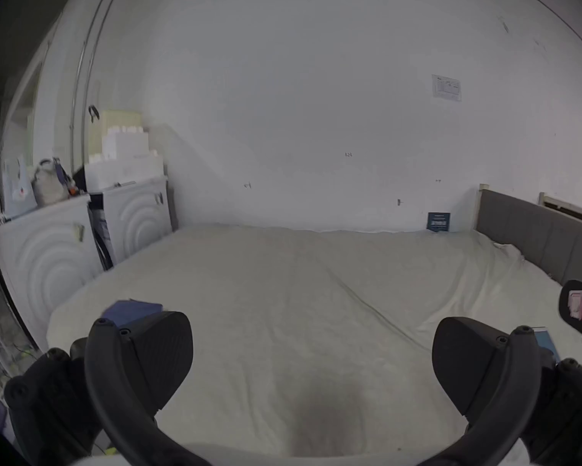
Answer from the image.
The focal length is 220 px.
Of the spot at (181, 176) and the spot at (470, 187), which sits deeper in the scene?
spot at (181, 176)
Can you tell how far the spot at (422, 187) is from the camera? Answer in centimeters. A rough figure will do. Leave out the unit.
120
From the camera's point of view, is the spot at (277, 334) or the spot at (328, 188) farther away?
spot at (328, 188)
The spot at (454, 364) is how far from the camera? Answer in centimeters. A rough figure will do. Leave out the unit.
6
